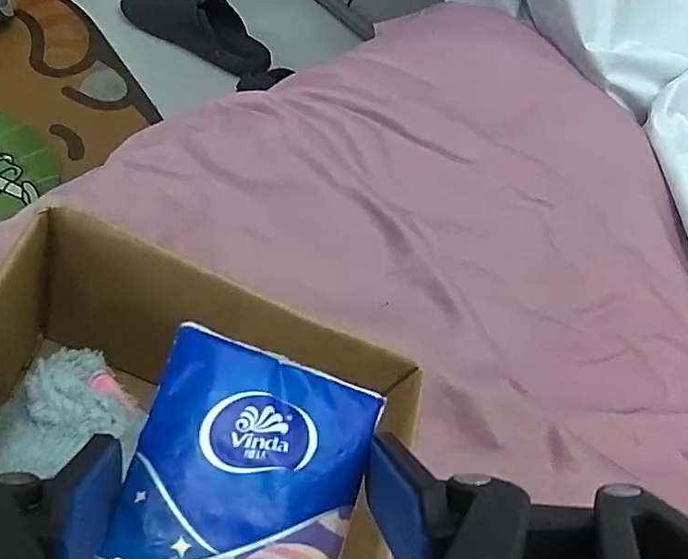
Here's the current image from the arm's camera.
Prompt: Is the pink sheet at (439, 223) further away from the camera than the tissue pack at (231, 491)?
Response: yes

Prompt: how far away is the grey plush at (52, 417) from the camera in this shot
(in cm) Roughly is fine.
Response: 21 cm

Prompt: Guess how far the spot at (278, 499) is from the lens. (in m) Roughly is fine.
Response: 0.14 m

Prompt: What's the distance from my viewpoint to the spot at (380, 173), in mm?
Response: 441 mm

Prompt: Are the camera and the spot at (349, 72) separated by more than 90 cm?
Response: no

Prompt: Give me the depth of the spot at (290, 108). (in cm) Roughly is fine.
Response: 44 cm

